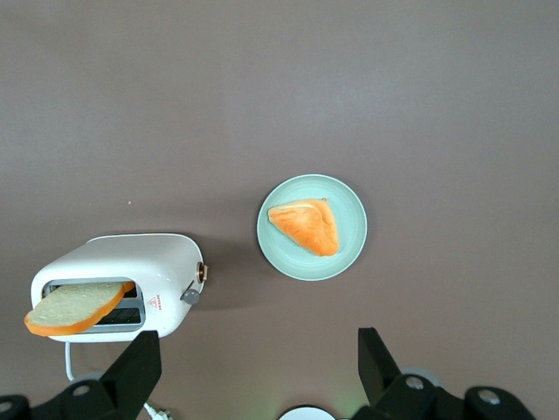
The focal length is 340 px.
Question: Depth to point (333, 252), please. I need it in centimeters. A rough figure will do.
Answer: Approximately 62 cm

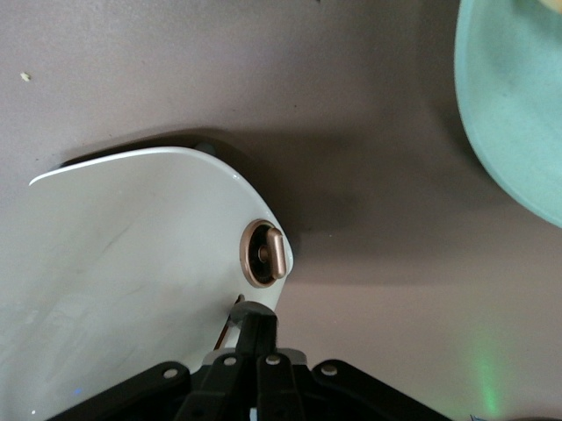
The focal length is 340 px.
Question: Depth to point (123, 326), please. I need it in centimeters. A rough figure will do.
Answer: Approximately 13 cm

